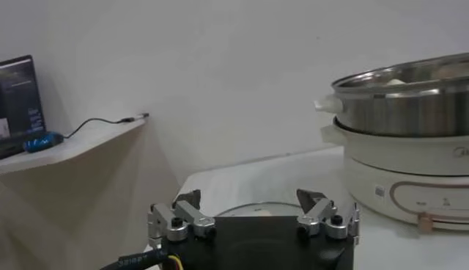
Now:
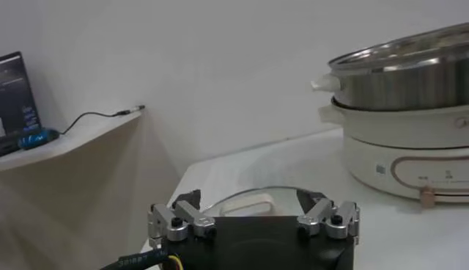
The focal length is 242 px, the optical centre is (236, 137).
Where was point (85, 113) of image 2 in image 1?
[90, 119]
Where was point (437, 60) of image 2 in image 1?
[437, 91]
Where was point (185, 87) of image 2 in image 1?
[189, 98]
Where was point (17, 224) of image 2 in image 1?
[12, 225]
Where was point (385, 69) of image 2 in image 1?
[387, 95]
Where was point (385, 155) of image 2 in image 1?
[384, 179]
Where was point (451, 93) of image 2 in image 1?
[451, 123]
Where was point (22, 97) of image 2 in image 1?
[29, 99]
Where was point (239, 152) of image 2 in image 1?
[239, 165]
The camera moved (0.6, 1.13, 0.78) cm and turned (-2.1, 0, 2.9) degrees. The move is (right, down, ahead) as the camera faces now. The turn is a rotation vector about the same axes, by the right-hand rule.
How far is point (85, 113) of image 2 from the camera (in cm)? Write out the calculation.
Same point in image 1: (90, 119)
Lens distortion: small
Corrected for the turn = (90, 119) rotated by (2.1, 0, -2.9) degrees = (89, 118)
Parallax in y = 118 - 113 = 5 px, too small to triangulate
Estimated depth ~ 75.6 cm
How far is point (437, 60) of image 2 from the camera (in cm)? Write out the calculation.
Same point in image 1: (437, 91)
Lens distortion: small
Corrected for the turn = (437, 91) rotated by (2.1, 0, -2.9) degrees = (436, 72)
Parallax in y = 72 - 60 = 12 px
Pixels from centre = 72 - 137 = -65 px
Depth = (focal length * move down - pixels from centre * move ahead) / parallax = (242 * 1.13 - (-65) * 0.78) / 12 = (273.46 - (-50.7)) / 12 = 324.16 / 12 = 27.0 cm
